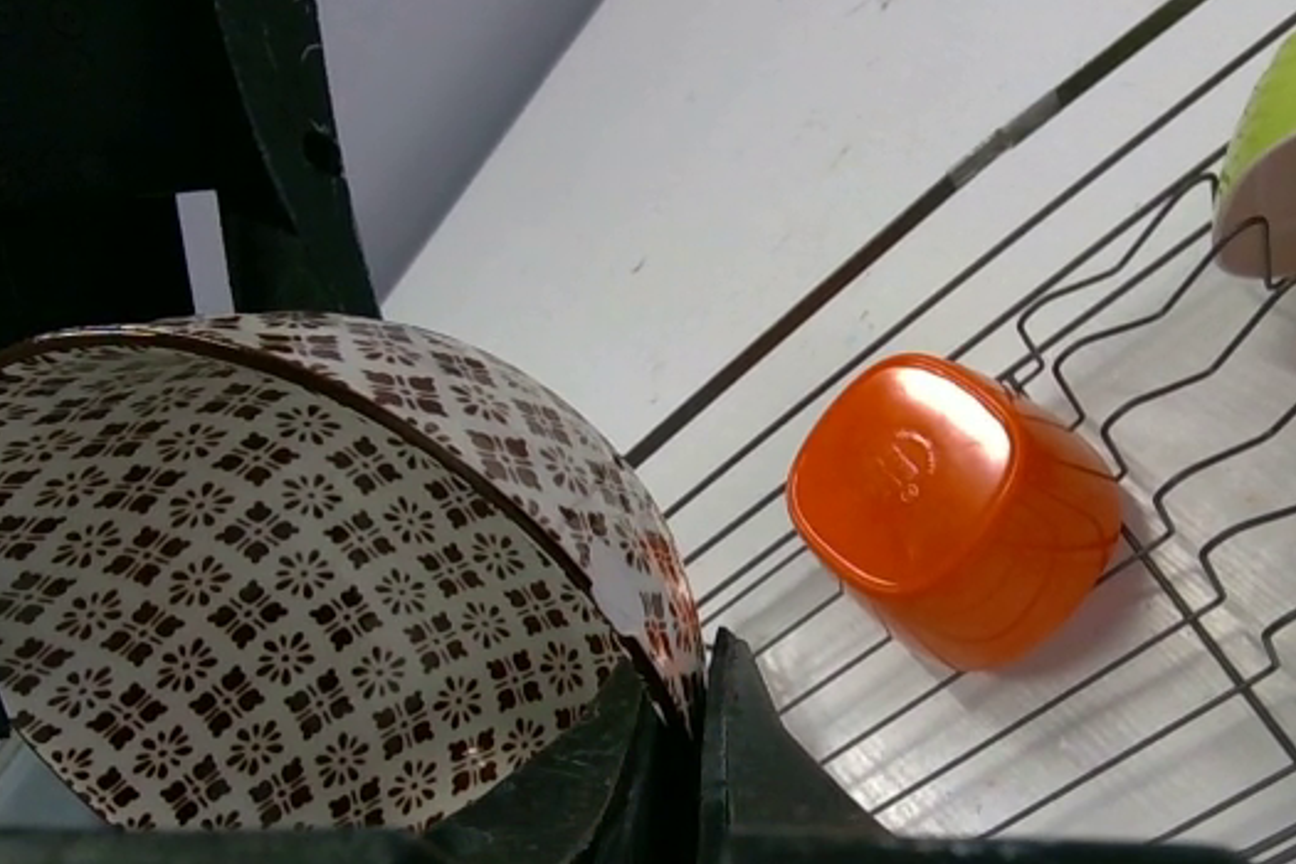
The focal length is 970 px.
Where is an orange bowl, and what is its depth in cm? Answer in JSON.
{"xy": [963, 517], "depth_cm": 32.6}
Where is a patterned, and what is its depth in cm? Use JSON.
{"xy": [245, 610], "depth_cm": 16.9}
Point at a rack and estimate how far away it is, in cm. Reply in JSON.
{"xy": [1270, 689], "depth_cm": 34.9}
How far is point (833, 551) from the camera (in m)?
0.350
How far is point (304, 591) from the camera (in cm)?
17.2
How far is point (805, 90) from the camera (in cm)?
57.3
